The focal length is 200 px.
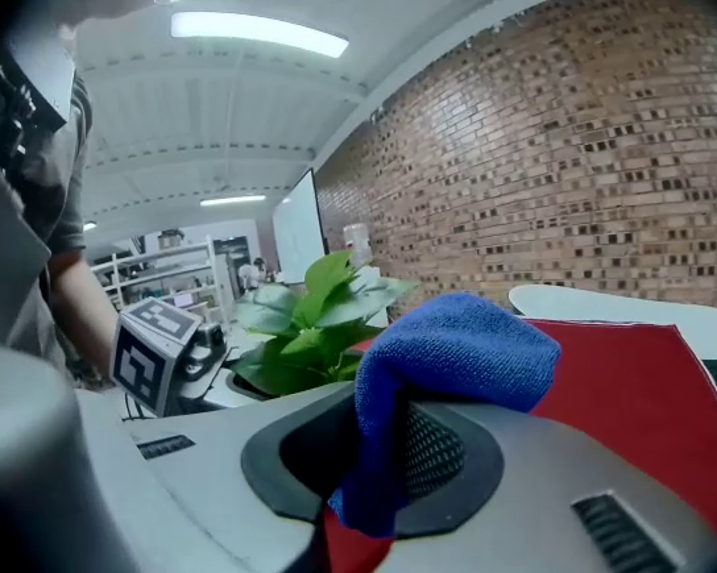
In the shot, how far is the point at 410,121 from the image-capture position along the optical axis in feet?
5.011

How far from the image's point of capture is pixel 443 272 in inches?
65.37

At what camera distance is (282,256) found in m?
2.557

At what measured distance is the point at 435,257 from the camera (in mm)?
1697

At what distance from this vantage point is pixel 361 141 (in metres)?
2.159

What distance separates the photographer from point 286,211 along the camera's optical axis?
2.157 m

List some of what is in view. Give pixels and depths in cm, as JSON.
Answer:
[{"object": "folded blue cloth", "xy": [452, 354], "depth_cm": 8.6}]

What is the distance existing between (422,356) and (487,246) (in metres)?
1.537

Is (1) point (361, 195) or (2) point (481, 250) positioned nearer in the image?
(2) point (481, 250)

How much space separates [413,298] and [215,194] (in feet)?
16.534

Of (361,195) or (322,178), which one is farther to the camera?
(322,178)

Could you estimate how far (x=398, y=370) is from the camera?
9.4 centimetres

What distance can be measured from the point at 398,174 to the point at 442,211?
657 mm

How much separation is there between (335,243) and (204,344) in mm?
3149

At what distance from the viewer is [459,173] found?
1310mm

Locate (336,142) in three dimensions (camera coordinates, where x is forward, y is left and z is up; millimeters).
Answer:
(2621, 361, 2180)

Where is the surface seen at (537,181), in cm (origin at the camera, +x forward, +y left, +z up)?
(87.9, -111.6, 66.2)

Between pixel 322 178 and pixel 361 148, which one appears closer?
pixel 361 148
